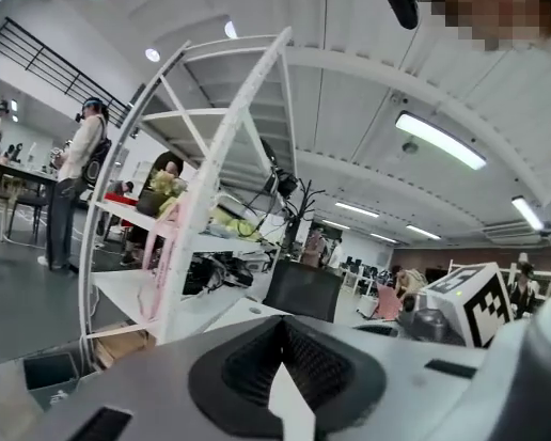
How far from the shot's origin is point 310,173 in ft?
12.386

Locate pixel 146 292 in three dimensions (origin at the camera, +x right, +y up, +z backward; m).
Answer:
(-0.610, -0.325, -0.599)

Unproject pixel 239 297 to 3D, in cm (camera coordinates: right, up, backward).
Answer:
(-24.0, -51.0, -98.9)

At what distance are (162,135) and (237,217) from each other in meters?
0.681

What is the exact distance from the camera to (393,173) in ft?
8.434

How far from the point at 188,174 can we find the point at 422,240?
22.391 feet

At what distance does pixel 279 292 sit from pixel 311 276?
0.250 metres

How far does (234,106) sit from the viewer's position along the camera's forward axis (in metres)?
0.423

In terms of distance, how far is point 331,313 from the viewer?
0.920 meters

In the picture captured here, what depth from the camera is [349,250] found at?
4.440m

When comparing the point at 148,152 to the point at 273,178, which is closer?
the point at 273,178

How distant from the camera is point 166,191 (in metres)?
0.777

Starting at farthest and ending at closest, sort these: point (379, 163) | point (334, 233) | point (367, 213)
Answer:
point (334, 233), point (367, 213), point (379, 163)

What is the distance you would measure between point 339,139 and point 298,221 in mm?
1737

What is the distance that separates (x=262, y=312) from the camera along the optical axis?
633 millimetres

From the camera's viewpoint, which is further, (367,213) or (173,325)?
(367,213)

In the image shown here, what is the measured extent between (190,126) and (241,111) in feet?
0.550

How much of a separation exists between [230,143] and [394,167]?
303.0 cm

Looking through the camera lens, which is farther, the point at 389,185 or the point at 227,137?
the point at 389,185

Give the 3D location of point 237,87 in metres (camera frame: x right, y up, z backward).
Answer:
(-0.218, 0.782, -0.796)

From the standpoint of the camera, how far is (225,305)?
30.74 inches

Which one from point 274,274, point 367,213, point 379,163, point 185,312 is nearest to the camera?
point 185,312

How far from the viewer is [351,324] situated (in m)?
2.431
